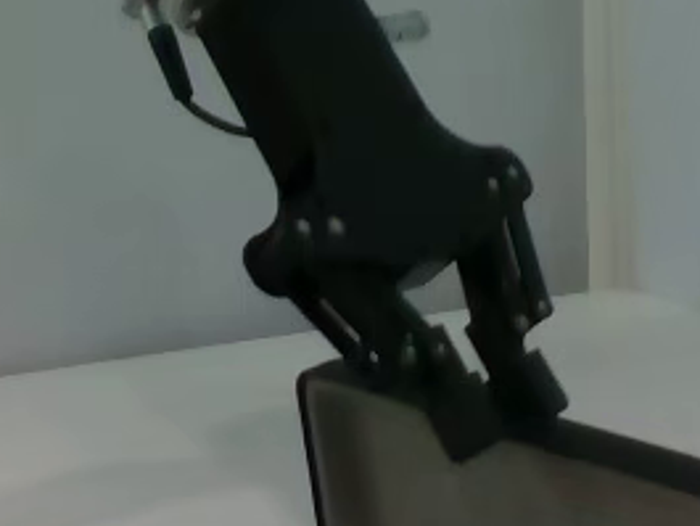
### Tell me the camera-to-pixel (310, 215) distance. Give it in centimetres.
38.3 centimeters.

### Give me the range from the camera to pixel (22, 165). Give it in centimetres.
80.4 centimeters.

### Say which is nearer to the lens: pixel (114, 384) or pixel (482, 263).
Pixel (482, 263).

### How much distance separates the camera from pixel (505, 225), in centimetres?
40.6 centimeters.

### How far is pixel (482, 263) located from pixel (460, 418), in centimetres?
4.0 centimeters.

